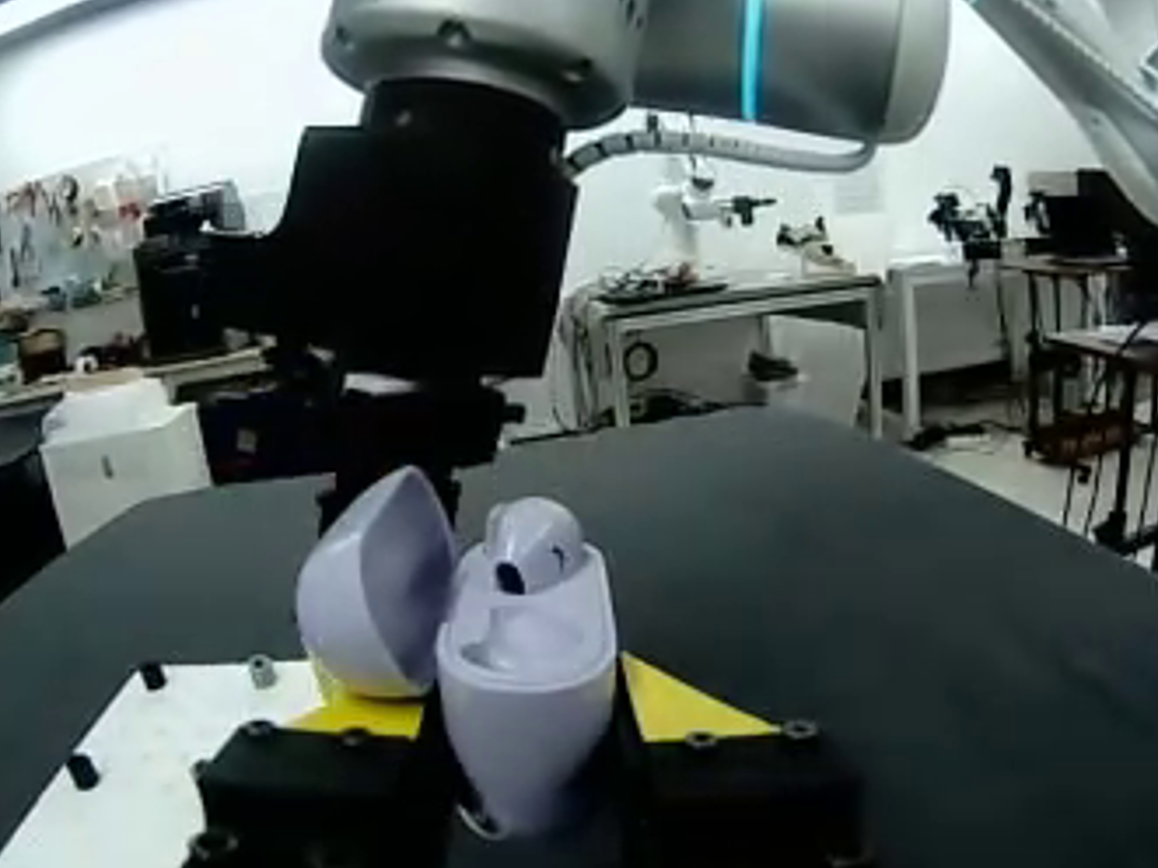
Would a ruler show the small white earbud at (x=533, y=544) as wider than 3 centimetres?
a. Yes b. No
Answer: b
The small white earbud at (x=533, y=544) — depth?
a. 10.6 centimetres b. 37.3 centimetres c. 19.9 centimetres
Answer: a
